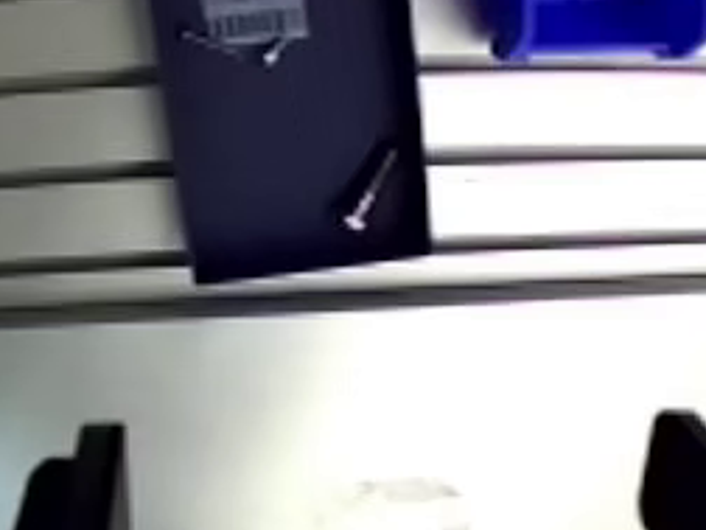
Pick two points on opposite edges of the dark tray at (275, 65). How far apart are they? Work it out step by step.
Physical size: about 12.7 cm
Opposite edges: (165, 80), (412, 48)
Size in pixels = sqrt((412 - 165)^2 + (80 - 48)^2) = 249 px
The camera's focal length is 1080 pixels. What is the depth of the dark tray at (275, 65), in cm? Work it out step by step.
Depth = focal length * physical size / size in pixels = 1080 * 12.7 / 249 = 55.1 cm
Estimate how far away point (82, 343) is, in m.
0.590
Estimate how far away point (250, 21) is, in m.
0.526
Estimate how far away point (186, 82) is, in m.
0.538
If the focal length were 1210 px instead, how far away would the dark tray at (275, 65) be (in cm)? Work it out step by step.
Depth = focal length * physical size / size in pixels = 1210 * 12.7 / 249 = 61.7 cm
